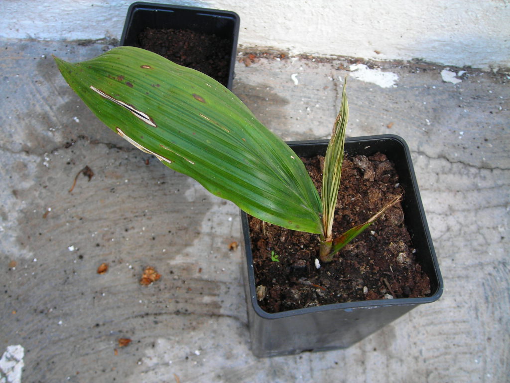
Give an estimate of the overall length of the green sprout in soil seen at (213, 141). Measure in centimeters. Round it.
17cm

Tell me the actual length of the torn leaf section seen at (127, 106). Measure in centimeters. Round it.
4cm

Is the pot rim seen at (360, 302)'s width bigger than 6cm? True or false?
true

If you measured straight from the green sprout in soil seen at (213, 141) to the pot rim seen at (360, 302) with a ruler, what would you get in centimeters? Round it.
11cm

